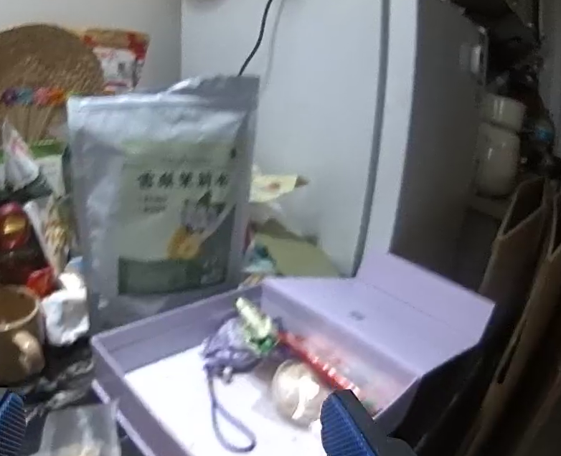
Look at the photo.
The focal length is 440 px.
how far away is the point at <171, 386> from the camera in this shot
40.1 cm.

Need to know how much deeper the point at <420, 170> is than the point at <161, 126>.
27.3 cm.

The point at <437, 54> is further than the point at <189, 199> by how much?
19.1 cm.

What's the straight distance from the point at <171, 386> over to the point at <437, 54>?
59.8 cm.

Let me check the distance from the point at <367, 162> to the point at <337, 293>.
21.4 cm.

